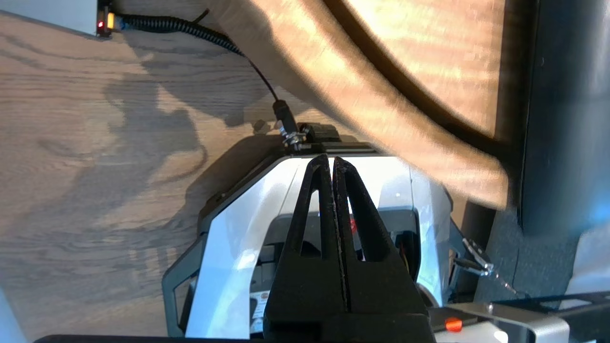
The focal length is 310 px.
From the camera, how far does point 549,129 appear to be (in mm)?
106

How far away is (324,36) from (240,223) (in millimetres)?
431

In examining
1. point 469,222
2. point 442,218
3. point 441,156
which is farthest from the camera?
point 469,222

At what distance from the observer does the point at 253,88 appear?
0.667 metres

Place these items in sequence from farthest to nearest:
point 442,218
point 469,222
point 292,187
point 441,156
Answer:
point 469,222
point 442,218
point 292,187
point 441,156

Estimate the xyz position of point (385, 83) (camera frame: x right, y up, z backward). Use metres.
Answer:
(0.025, 0.029, -0.098)

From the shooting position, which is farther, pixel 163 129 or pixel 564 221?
pixel 163 129

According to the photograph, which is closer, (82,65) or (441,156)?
(441,156)

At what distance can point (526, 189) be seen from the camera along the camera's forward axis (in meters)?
0.117

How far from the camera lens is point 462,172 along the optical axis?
0.112 meters

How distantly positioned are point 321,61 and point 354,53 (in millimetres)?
12

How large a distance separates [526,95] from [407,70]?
47mm

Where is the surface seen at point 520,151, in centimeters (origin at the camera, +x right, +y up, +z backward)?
(8.2, 0.8, -11.6)

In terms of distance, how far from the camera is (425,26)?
9.4cm

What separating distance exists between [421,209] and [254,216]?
30.2 centimetres

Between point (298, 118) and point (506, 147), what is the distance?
0.604 metres

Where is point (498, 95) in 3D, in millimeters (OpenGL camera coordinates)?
(69, 28, -110)

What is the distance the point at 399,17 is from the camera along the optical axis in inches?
3.57

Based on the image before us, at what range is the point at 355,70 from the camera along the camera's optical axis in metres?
0.089

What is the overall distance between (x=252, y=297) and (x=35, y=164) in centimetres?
50.3

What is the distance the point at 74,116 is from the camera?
0.595 metres

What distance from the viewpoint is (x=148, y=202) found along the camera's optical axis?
69.5cm
